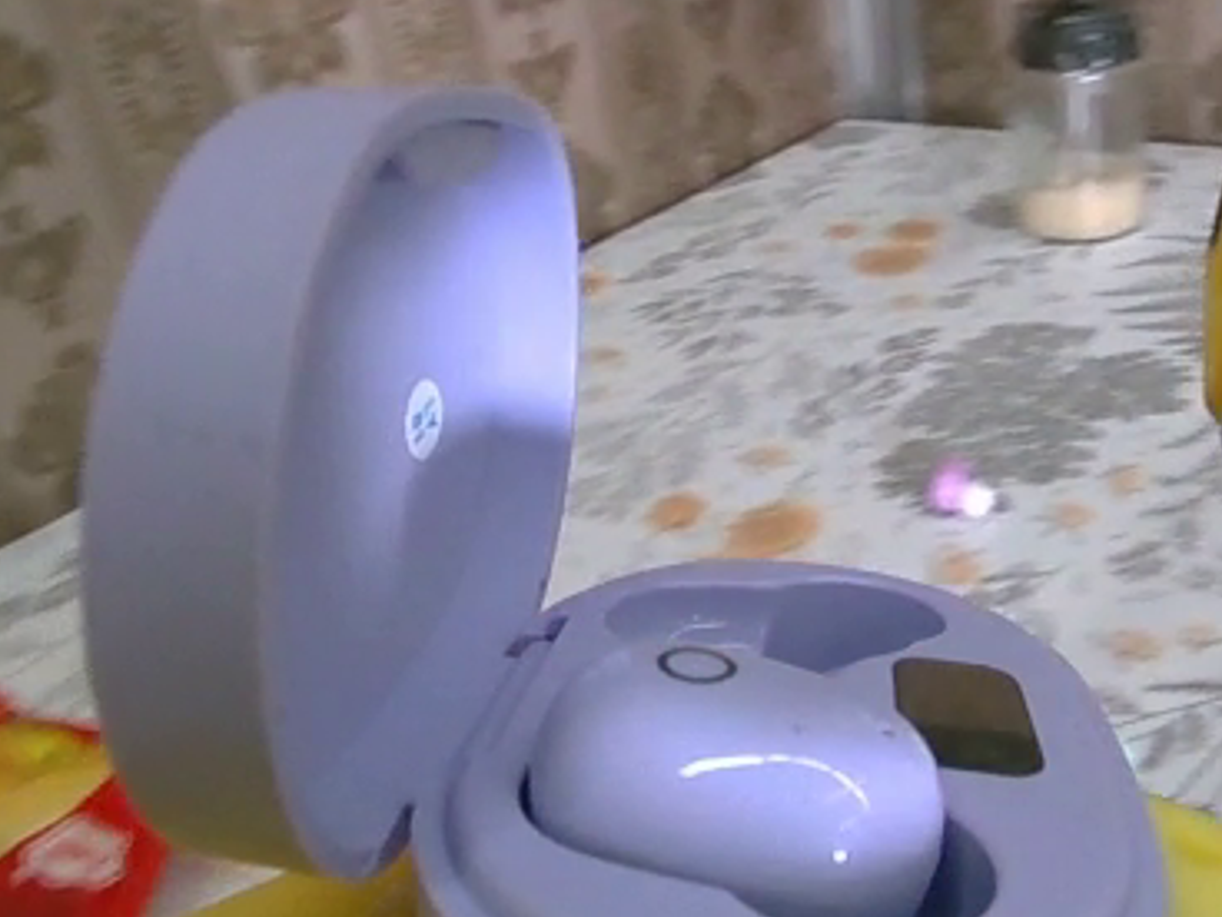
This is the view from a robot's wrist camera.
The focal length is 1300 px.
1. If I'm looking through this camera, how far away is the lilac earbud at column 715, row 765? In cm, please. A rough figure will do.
about 6 centimetres
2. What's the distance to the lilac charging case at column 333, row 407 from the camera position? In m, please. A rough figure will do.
about 0.07 metres
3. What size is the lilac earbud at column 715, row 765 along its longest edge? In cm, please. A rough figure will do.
about 2 centimetres
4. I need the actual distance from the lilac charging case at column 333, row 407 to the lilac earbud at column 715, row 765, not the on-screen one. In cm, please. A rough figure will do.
about 3 centimetres
